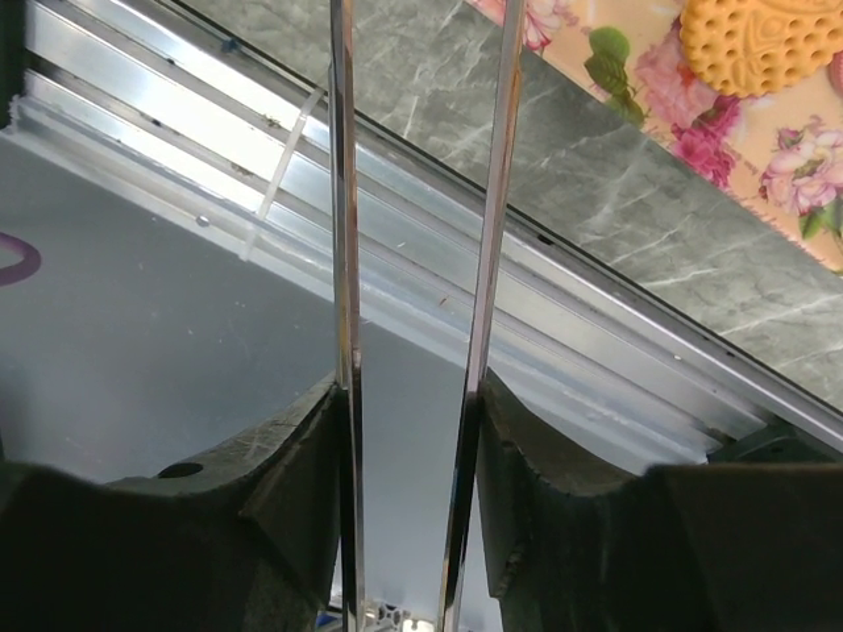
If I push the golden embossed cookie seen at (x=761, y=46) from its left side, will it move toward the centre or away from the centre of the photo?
away from the centre
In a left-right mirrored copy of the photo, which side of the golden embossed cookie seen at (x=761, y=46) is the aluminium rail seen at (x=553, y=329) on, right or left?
right
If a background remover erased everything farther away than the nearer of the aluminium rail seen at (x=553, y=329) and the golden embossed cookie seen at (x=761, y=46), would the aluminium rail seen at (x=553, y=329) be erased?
yes
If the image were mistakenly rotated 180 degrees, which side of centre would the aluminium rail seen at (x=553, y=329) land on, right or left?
left
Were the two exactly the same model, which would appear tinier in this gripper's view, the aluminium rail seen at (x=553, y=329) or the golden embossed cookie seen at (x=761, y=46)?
the aluminium rail
